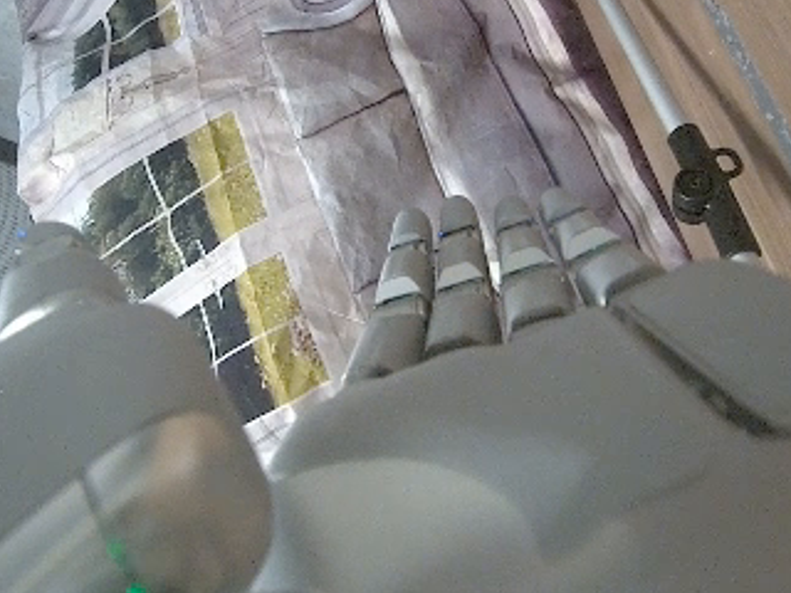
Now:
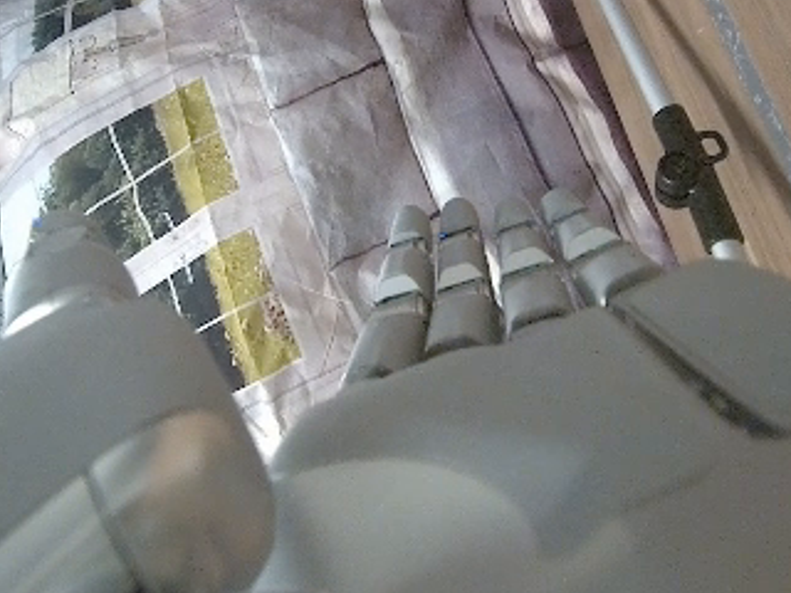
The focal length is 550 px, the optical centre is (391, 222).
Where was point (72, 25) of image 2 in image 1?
[110, 65]
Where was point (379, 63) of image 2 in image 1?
[401, 92]
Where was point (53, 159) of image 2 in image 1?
[91, 191]
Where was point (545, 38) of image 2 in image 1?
[561, 64]
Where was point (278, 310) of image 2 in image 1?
[305, 333]
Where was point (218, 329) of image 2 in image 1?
[247, 353]
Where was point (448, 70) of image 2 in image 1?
[468, 97]
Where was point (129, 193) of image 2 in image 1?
[163, 223]
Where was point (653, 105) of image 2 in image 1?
[668, 124]
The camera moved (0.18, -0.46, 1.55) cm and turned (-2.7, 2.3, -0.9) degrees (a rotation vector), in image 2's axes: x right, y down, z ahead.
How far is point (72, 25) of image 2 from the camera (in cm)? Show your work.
Same point in image 1: (110, 65)
Lens distortion: small, but non-square pixels can throw off triangulation
Estimated depth ≈ 77.8 cm
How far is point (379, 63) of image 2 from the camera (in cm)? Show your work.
Same point in image 1: (401, 92)
Lens distortion: small, but non-square pixels can throw off triangulation
Estimated depth ≈ 65.7 cm
